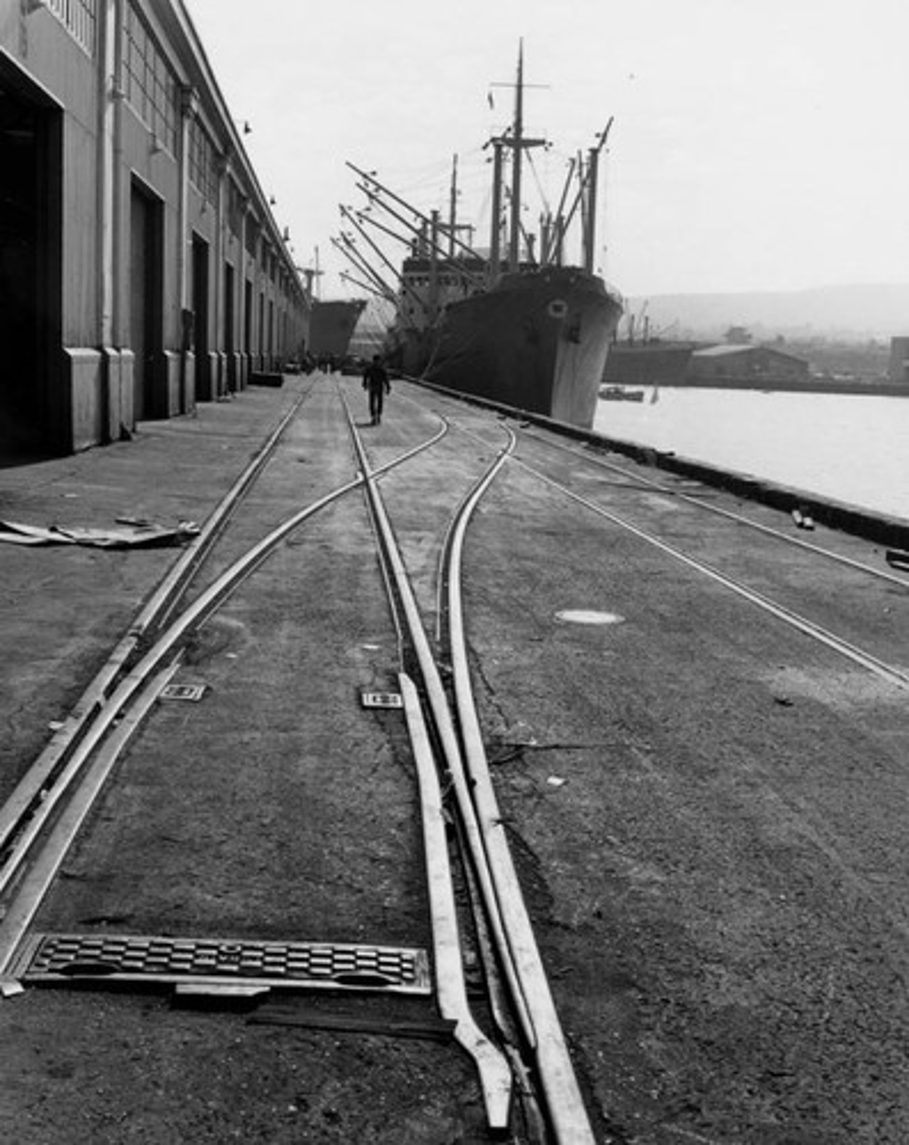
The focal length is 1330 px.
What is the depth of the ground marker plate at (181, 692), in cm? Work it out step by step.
Edge pixels: (161, 692), (207, 693)
Real span ≈ 26.0 cm
Apparent span = √((207 - 161)² + (693 - 692)²) = 46 px
Distance = focal length × real span / apparent span = 1330 × 26.0 / 46 = 751.7 cm
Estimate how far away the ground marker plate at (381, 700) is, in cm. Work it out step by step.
Edge pixels: (359, 700), (402, 700)
Real span ≈ 23.7 cm
Apparent span = 402 - 359 = 43 px
Distance = focal length × real span / apparent span = 1330 × 23.7 / 43 = 733.0 cm
